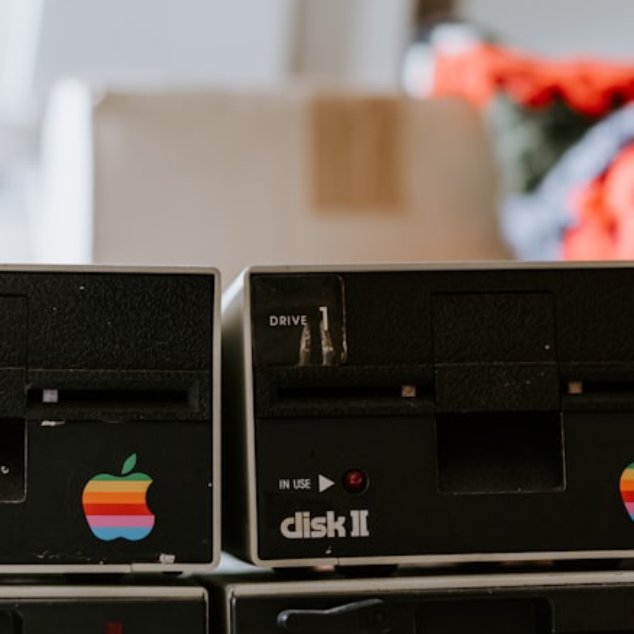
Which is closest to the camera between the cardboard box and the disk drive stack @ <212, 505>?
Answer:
The disk drive stack.
